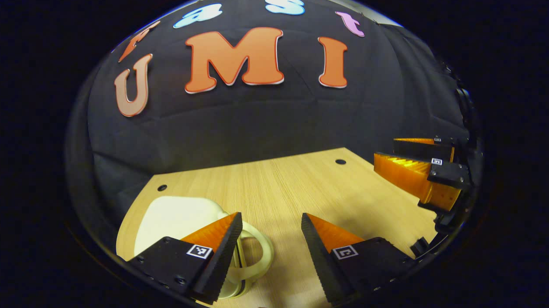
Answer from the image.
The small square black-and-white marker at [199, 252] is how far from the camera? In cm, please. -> The distance between the lens and the small square black-and-white marker at [199, 252] is 6.0 centimeters.
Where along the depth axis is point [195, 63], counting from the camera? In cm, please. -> In this image, the depth of point [195, 63] is roughly 35.4 centimeters.
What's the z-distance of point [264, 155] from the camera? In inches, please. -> The range from the camera to point [264, 155] is 26.7 inches.
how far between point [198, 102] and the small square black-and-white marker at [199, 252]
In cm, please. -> Going straight from point [198, 102] to the small square black-and-white marker at [199, 252] covers 56.2 centimeters.
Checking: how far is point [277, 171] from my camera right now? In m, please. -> Point [277, 171] sits 0.610 meters from the camera.
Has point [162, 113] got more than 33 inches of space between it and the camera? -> No.
